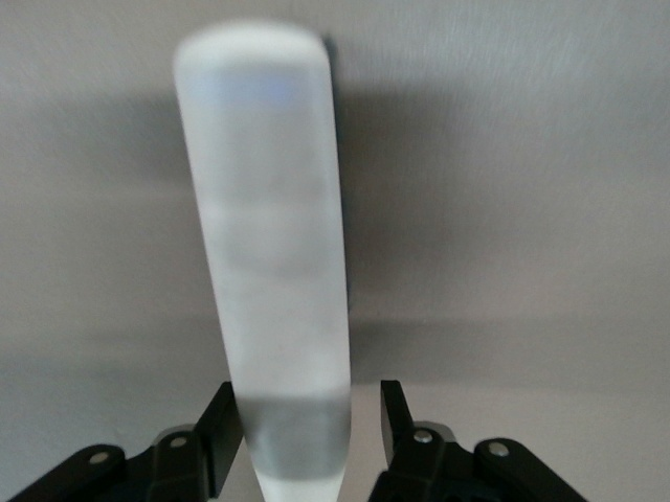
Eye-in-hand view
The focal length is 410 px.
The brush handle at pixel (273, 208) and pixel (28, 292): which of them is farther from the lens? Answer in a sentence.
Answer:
Comparing pixel (28, 292) and the brush handle at pixel (273, 208), the more distant object is pixel (28, 292).
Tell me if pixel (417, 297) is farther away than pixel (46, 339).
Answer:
no
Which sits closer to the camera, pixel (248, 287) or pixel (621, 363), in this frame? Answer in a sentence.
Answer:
Between pixel (248, 287) and pixel (621, 363), the one closer to the camera is pixel (248, 287).
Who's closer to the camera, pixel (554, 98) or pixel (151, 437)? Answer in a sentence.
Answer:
Of pixel (554, 98) and pixel (151, 437), the one in front from the camera's view is pixel (554, 98).
